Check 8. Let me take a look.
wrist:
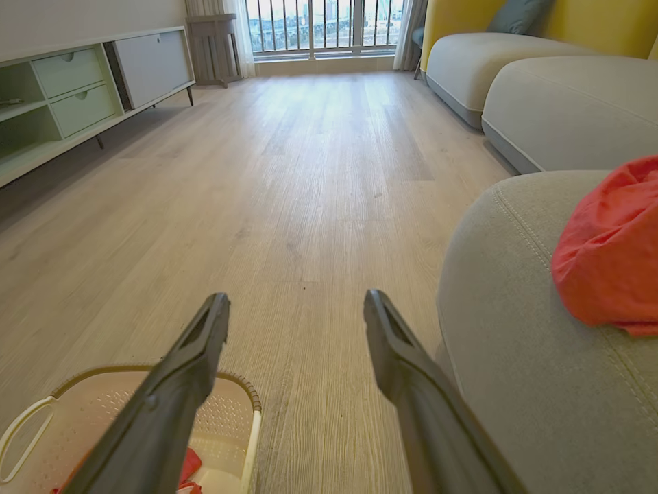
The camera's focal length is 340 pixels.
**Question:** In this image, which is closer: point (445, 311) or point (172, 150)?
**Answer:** point (445, 311)

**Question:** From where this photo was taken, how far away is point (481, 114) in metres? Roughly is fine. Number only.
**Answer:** 1.7

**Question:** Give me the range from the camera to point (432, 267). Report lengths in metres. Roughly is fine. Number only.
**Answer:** 0.9

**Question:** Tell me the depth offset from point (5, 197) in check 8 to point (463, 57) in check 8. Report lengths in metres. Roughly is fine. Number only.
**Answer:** 0.6

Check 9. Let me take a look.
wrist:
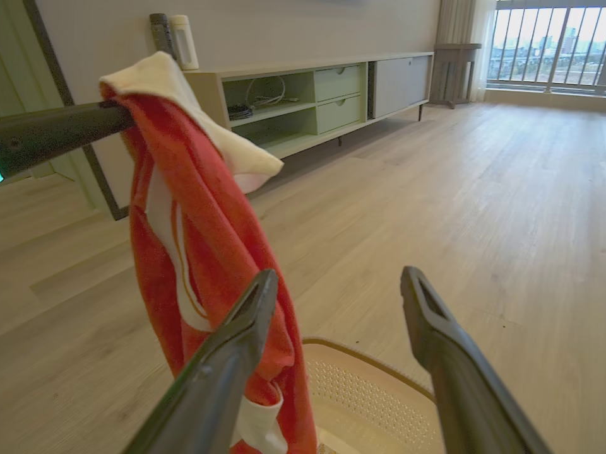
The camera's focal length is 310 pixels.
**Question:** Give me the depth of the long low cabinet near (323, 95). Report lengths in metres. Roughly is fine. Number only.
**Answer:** 1.6

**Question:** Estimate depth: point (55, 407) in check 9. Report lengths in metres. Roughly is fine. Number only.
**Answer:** 0.7

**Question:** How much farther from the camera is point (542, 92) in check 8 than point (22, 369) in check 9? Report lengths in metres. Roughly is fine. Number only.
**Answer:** 0.4

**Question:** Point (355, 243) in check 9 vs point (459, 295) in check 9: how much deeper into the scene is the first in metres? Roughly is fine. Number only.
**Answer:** 0.3

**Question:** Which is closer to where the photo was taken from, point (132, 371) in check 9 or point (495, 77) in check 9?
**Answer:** point (132, 371) in check 9

